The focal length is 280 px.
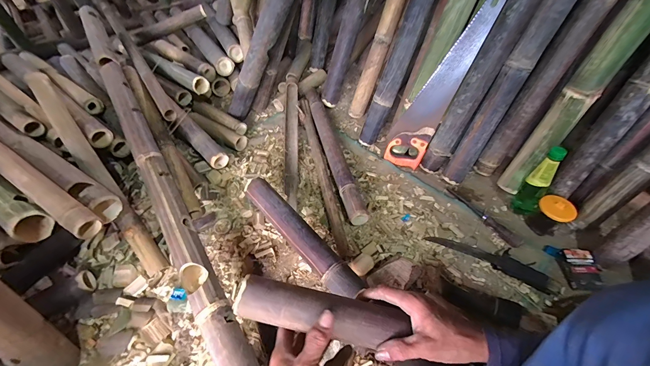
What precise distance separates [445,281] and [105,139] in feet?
3.222

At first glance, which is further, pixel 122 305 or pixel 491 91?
pixel 491 91

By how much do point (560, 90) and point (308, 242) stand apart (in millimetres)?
738

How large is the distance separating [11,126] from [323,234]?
866 mm

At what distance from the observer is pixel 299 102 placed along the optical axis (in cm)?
109.6

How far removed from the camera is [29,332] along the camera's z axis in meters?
0.466

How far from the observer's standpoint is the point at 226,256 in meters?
0.719

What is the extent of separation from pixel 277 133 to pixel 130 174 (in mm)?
492

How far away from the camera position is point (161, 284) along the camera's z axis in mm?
668

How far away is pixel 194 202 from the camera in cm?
74.9

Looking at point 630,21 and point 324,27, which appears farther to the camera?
point 324,27

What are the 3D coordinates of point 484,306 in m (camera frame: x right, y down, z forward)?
(0.350, 0.271, 0.622)

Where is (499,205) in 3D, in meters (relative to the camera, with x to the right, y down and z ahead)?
(0.501, 0.066, 0.815)

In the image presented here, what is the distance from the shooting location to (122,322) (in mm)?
630

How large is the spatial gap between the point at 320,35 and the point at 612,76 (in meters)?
0.964

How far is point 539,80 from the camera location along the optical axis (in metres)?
0.715

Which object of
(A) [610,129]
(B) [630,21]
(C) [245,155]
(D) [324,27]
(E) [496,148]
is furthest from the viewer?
(D) [324,27]

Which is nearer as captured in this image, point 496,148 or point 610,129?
point 610,129

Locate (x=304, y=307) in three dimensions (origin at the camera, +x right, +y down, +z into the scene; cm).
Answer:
(-2.8, 16.6, 37.8)

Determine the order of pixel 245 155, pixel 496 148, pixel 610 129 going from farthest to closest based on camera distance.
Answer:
pixel 245 155 → pixel 496 148 → pixel 610 129

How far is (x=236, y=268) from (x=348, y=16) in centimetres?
86.9

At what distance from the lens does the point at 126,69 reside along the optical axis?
3.272ft

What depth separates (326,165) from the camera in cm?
91.0
